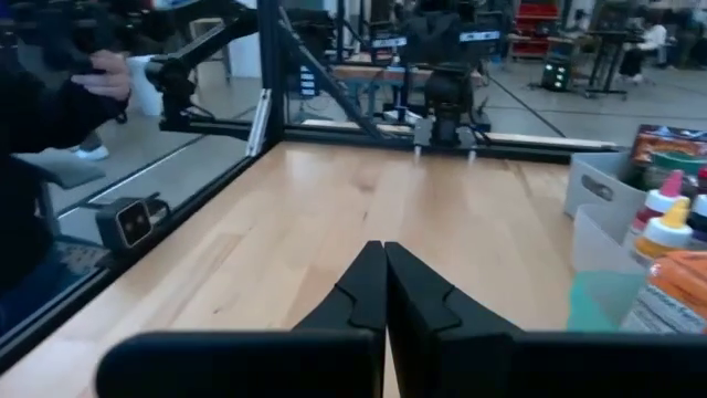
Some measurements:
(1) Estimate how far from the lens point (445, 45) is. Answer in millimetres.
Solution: 472
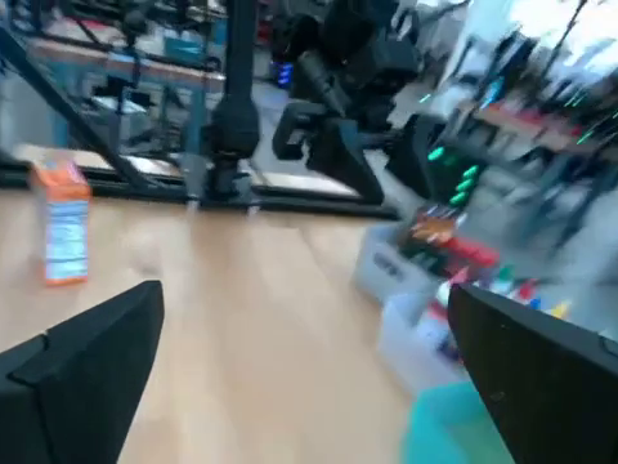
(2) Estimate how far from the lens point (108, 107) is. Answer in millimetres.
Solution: 2991
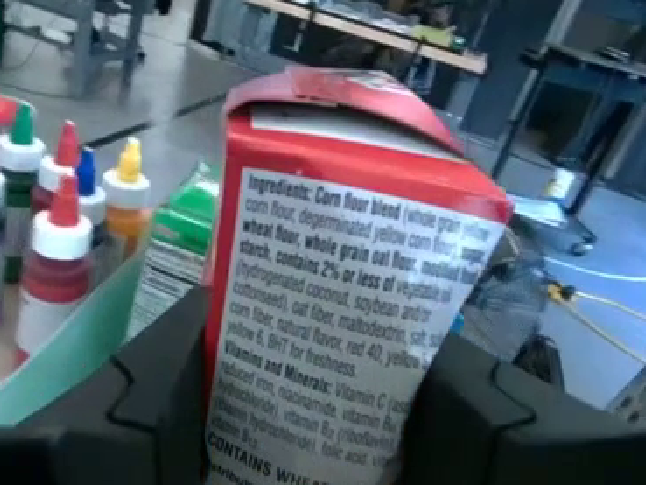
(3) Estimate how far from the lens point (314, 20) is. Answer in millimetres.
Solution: 2768
